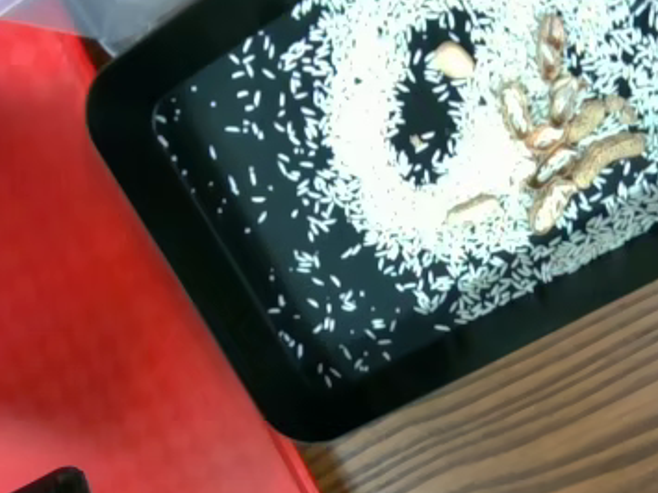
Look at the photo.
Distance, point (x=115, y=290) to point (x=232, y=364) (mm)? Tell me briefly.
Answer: Straight line: 88 millimeters.
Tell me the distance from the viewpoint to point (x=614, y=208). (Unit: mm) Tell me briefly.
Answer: It's roughly 263 millimeters from the lens.
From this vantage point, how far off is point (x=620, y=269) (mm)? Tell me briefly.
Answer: It's roughly 254 millimeters from the lens.
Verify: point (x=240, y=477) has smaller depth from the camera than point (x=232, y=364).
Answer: Nope.
